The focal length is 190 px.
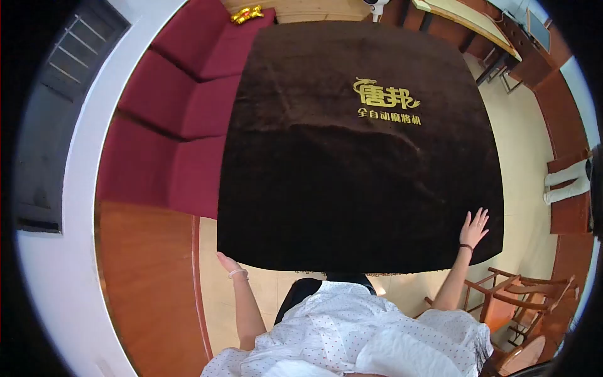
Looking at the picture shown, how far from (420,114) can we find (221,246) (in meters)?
0.756

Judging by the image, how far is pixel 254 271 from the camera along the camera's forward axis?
4.513 feet

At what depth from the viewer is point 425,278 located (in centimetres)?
116.5

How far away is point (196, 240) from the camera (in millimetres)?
1344

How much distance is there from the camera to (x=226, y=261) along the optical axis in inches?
19.73

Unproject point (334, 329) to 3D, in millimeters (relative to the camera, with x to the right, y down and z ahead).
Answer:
(31, 187, 215)

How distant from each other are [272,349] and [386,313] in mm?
168

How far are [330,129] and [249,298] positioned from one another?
0.508m

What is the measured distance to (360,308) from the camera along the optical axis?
0.841 ft

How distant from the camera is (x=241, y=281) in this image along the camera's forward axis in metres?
0.453

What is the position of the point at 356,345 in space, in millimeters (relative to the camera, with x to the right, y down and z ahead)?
(58, 197, 187)

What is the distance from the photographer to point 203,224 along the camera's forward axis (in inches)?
55.39

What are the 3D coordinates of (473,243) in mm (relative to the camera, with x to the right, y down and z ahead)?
(472, 147, 398)

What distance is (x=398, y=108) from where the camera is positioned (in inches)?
20.93

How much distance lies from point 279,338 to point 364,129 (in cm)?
53.3

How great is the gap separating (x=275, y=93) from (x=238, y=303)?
0.633 m

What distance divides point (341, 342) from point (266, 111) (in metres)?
0.606

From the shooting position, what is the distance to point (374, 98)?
0.537 metres
